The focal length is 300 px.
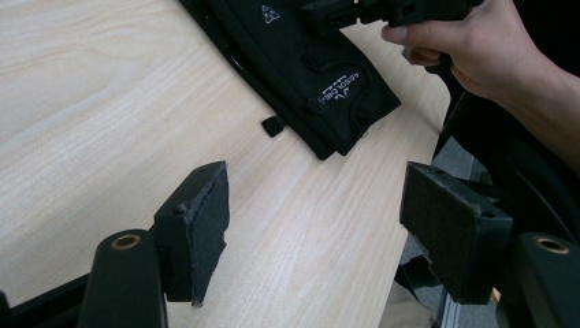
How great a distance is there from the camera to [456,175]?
145.9cm

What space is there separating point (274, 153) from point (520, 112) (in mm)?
219

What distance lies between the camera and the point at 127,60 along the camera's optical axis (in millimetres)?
180

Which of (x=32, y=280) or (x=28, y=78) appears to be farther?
(x=28, y=78)

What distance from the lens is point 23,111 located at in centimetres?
14.3

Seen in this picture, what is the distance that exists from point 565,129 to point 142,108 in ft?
1.065

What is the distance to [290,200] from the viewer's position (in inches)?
8.00

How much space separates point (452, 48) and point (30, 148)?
27.5cm

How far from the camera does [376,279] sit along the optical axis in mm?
216

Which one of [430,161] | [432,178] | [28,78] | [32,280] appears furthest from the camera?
[430,161]

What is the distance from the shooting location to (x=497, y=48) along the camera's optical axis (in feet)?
0.737

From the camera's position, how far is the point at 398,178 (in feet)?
0.893

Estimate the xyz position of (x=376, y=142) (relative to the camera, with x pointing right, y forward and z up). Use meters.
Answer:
(0.080, 0.275, 0.020)

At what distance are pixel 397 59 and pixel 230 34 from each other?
22.1cm

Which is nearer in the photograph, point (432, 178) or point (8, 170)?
point (432, 178)

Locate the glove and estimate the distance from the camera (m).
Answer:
(315, 75), 0.236 m

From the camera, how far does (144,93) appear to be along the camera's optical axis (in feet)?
0.584

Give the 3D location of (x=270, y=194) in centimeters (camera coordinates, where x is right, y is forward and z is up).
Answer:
(-1.3, 19.6, -2.0)
